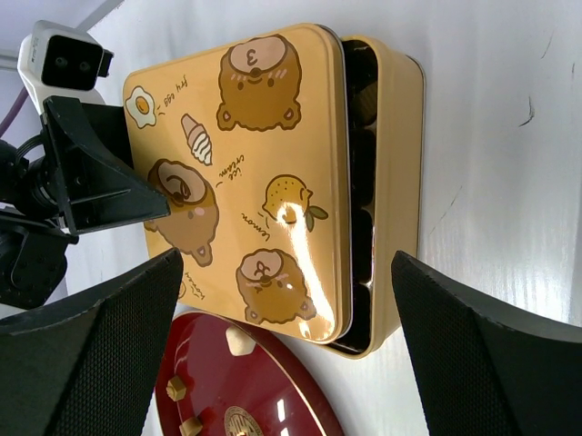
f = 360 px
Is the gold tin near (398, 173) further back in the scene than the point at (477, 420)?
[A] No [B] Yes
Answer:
[B] Yes
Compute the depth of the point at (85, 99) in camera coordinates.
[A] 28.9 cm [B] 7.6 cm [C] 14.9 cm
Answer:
[A] 28.9 cm
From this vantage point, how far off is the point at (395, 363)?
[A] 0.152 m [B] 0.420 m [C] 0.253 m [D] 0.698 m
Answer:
[C] 0.253 m
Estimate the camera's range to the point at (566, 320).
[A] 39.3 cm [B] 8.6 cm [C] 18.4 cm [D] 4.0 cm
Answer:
[C] 18.4 cm
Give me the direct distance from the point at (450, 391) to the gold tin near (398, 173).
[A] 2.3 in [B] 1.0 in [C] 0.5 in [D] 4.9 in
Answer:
[D] 4.9 in
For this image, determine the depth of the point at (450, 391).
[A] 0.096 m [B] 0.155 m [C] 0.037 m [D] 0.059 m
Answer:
[A] 0.096 m
